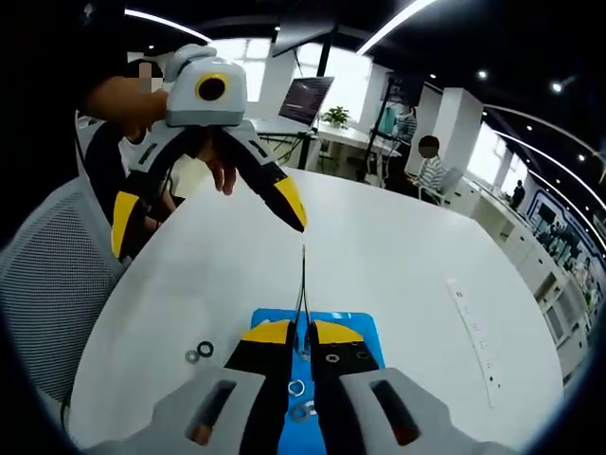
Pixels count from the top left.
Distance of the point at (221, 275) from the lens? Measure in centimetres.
25.7 cm.
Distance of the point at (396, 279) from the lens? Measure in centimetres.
32.1 cm.
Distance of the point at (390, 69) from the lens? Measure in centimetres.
280.9 cm.
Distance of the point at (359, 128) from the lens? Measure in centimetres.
361.0 cm.
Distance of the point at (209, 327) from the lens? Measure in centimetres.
19.2 cm.
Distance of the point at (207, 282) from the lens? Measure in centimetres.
24.1 cm.
